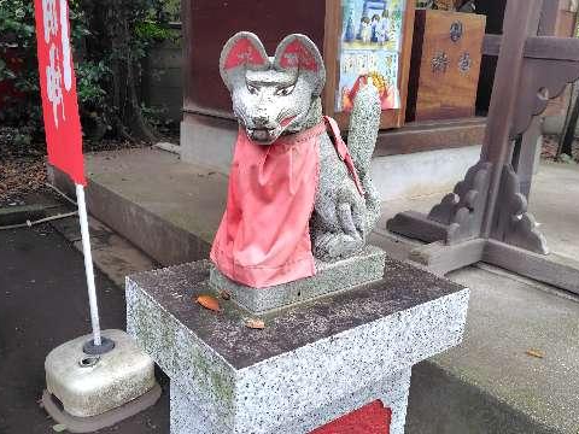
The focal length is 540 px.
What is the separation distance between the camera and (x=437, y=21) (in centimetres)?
555

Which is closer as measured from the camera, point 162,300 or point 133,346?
point 162,300

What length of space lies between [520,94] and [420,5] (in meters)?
3.32

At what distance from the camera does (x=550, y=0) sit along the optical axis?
4.94 m

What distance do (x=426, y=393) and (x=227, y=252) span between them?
4.97 ft

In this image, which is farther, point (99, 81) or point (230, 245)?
point (99, 81)

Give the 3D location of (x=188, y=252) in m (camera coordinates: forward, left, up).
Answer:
(4.62, 0.88, -0.31)

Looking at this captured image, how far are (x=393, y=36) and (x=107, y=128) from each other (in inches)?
234

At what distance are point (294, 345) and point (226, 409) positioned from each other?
0.30 meters

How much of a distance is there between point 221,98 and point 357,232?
4581mm

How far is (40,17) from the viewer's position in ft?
9.84

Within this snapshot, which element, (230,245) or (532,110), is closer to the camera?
(230,245)

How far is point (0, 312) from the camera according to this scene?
4.41 meters

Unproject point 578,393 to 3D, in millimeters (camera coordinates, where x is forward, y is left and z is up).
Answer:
(2686, -1396, -857)

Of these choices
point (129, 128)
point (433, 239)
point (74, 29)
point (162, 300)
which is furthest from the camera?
point (129, 128)

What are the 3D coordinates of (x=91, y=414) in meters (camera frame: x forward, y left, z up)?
(3.24, 1.23, -1.22)

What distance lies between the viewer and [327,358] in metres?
1.85

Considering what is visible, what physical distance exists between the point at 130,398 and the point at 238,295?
1.83 meters

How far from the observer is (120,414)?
3320 millimetres

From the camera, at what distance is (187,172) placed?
22.2ft

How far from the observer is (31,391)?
138 inches

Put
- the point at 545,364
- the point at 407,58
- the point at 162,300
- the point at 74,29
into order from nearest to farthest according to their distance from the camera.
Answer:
the point at 162,300
the point at 545,364
the point at 407,58
the point at 74,29

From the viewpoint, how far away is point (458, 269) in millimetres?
4229
